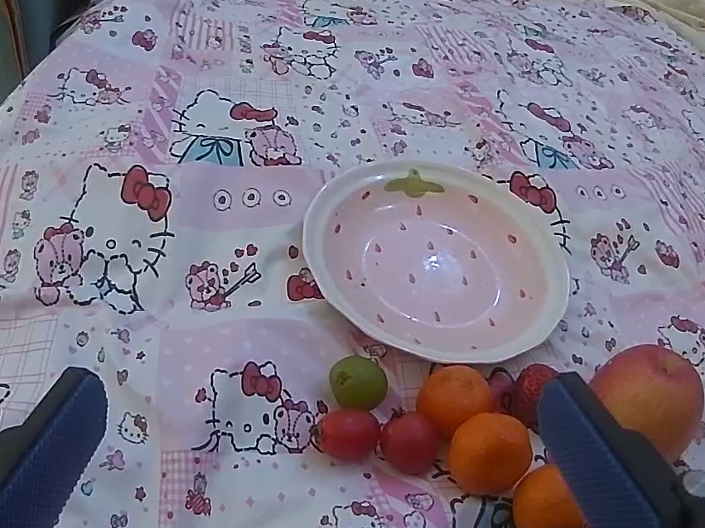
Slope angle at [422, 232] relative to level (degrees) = 2
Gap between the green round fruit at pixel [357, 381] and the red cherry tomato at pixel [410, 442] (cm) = 1.6
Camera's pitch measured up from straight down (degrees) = 43
